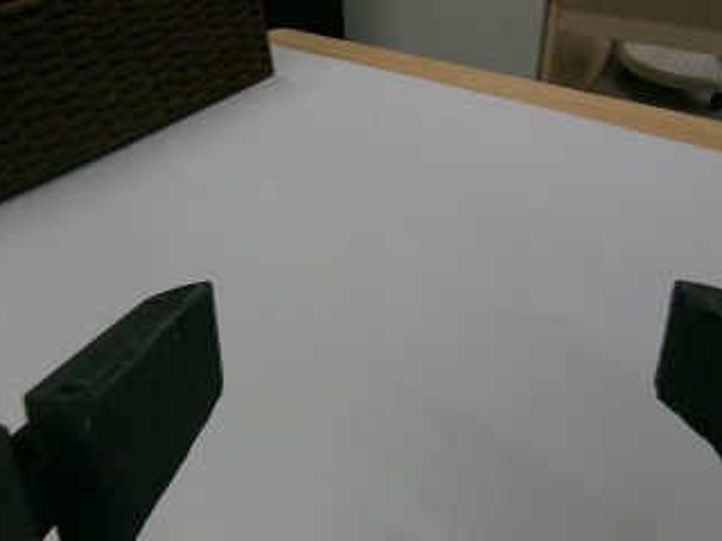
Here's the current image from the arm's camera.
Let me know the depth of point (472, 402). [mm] Somewhere near 226 mm.
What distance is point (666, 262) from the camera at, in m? I'd estimate 0.275 m.
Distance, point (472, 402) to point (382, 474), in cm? Roughly 5.3 cm.
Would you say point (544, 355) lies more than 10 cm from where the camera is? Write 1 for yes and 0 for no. 1
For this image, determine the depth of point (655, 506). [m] Somewhere near 0.183 m.
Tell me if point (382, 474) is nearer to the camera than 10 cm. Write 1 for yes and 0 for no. 0
